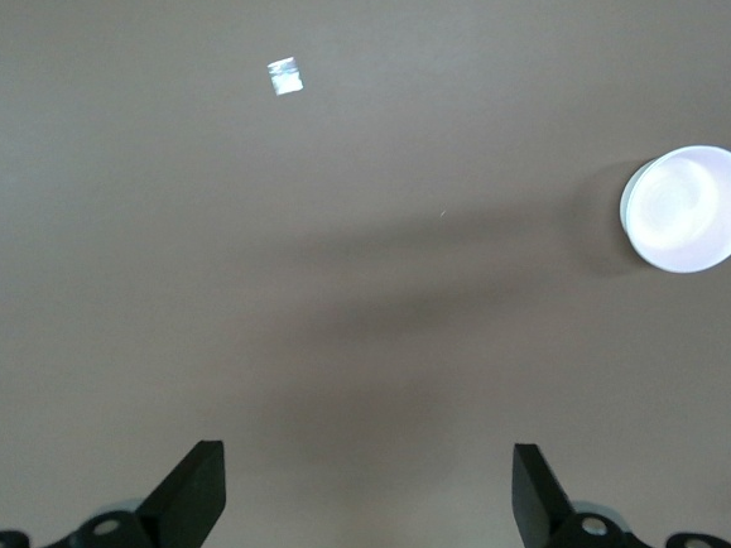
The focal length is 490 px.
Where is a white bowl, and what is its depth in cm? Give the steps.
Pixel: (688, 206)
Endpoints: (665, 155), (718, 261)
Span in the image = √((718 - 665)² + (261 - 155)²) = 119 px
True span ≈ 11.8 cm
Distance from the camera = focal length · true span / span in the image = 490 · 11.8 / 119 = 48.6 cm
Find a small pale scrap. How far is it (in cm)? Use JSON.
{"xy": [284, 72], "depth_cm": 45.9}
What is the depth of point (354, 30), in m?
0.447
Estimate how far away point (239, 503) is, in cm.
60.0
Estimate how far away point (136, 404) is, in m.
0.562
